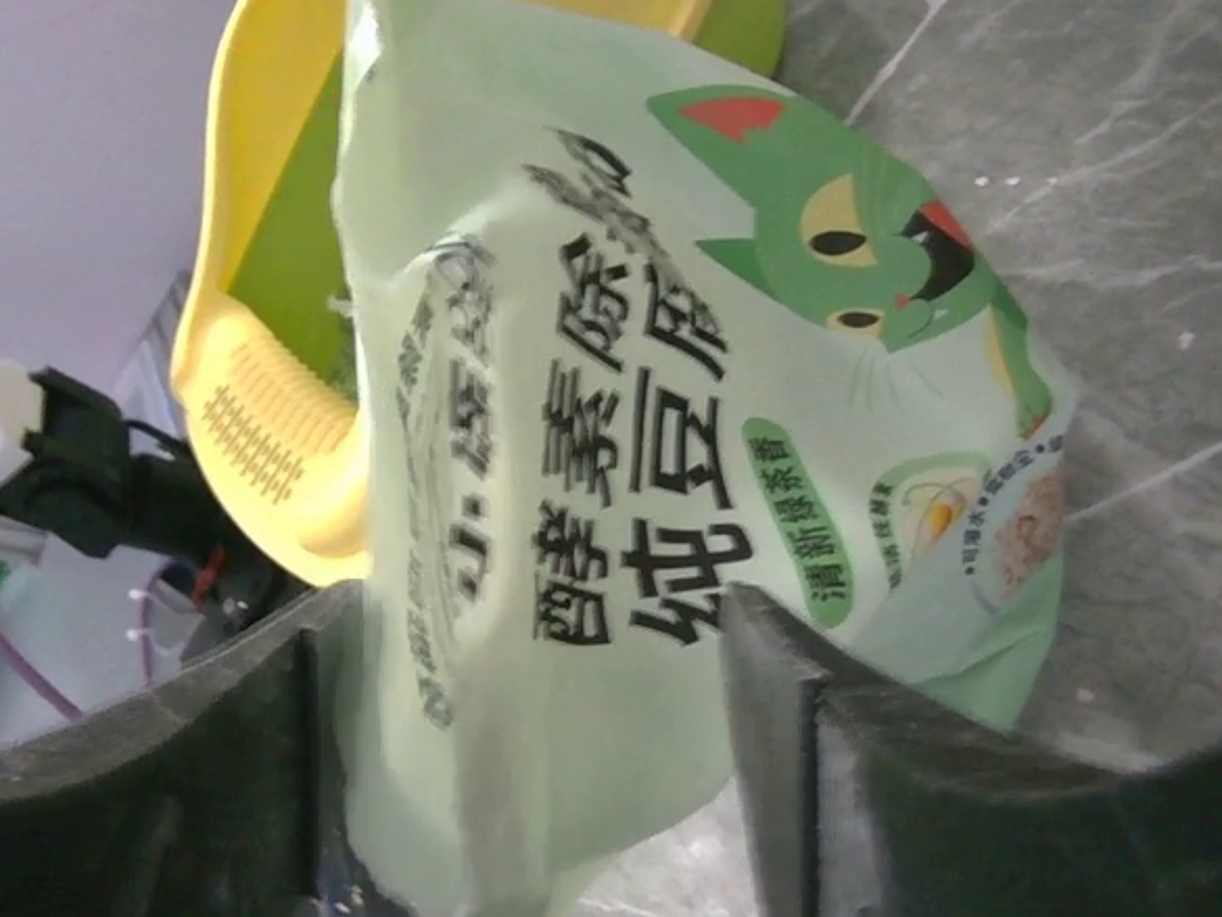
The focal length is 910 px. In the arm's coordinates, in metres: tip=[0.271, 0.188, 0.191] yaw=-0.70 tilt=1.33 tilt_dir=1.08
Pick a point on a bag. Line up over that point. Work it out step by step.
Bag: pixel (711, 381)
Spot straight below the gripper: (547, 600)
Offset right in the picture ≈ 0.018 m
Offset up in the picture ≈ 0.044 m
Picture right, in the arm's axes = (cos(yaw), sin(yaw)) = (cos(-0.70), sin(-0.70)) = (0.765, -0.644)
Picture up, in the arm's axes = (-sin(yaw), cos(yaw)) = (0.644, 0.765)
Move = offset right × picture right + offset up × picture up = 0.018 × (0.765, -0.644) + 0.044 × (0.644, 0.765) = (0.042, 0.022) m
Goal = tip + move = (0.271, 0.188) + (0.042, 0.022) = (0.313, 0.210) m
Distance to move = √(0.042² + 0.022²) = 0.047 m
Already lined up (within 0.02 m)? 0.047 ≥ 0.02, so no
